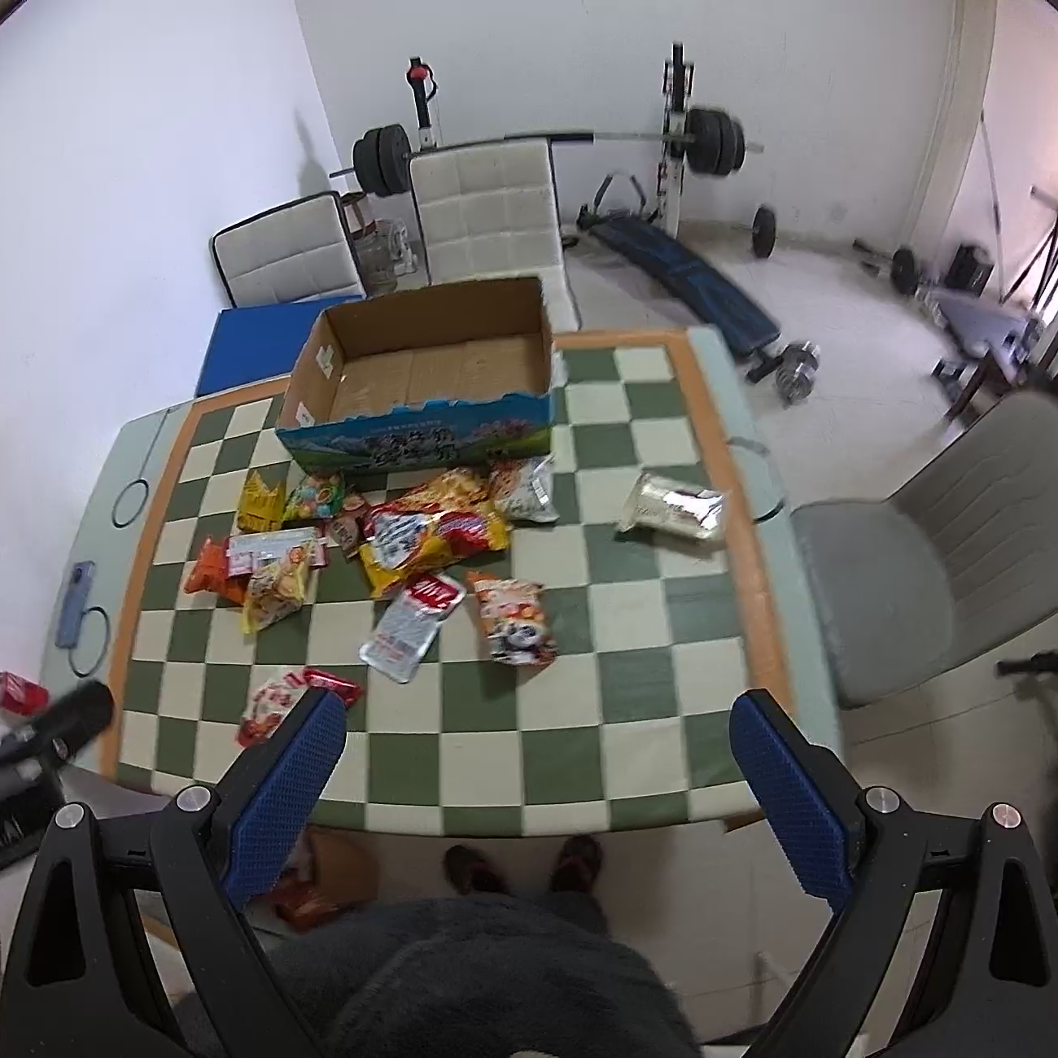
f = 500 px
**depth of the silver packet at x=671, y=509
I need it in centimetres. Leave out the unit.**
57

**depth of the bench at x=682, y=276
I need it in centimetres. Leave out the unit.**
163

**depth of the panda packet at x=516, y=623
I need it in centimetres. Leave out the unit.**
52

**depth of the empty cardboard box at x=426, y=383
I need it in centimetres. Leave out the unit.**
68

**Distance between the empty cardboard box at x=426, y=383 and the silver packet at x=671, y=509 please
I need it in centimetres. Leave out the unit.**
39

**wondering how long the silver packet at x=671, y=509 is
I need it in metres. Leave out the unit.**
0.12

